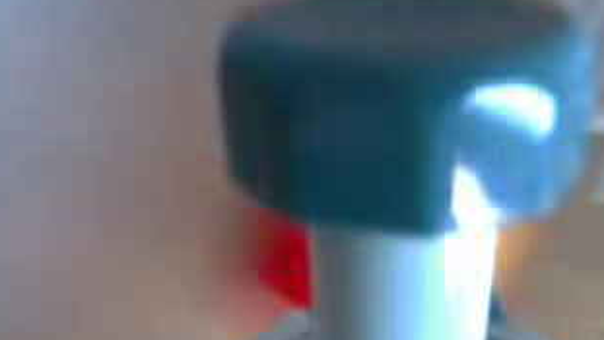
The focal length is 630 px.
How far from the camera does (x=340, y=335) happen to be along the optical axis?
0.223 ft

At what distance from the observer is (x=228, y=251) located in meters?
0.298

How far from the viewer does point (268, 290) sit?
32.3cm

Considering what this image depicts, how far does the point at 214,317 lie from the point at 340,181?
262 mm

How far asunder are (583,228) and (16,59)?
67.1 cm

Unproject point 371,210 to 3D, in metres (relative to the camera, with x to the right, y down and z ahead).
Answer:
(0.007, 0.004, 0.059)

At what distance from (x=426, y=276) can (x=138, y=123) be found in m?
0.195

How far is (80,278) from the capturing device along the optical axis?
0.246 meters

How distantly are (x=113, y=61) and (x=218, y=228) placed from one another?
0.094 meters

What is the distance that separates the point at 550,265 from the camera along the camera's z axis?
672 millimetres

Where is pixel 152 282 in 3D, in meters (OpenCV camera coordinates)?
(-0.062, 0.048, 0.273)

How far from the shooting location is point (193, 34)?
246 mm

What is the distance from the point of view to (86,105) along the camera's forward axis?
225mm

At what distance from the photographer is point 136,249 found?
10.27 inches

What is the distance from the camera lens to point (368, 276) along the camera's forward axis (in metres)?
0.064

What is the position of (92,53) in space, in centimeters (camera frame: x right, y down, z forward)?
(-6.9, -3.9, 22.0)
